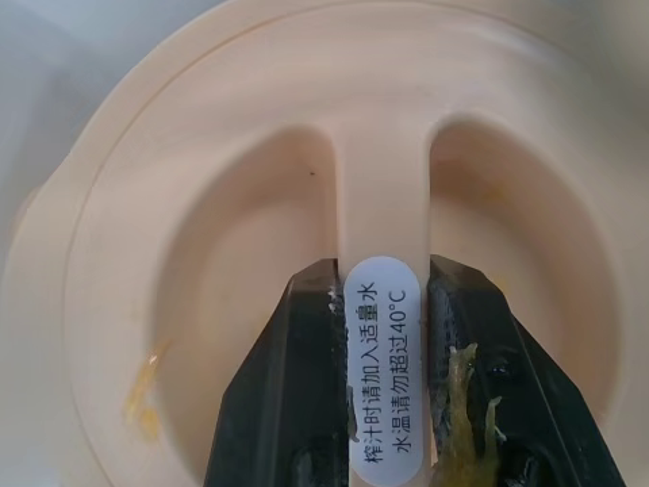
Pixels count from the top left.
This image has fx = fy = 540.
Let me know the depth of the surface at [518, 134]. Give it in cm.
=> 10.4 cm
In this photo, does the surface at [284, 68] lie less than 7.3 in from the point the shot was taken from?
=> yes
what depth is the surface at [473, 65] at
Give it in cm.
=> 10.5 cm
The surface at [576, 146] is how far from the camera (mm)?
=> 104 mm
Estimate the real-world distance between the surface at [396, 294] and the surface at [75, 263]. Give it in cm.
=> 6.5 cm
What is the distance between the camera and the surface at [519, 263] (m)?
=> 0.117 m
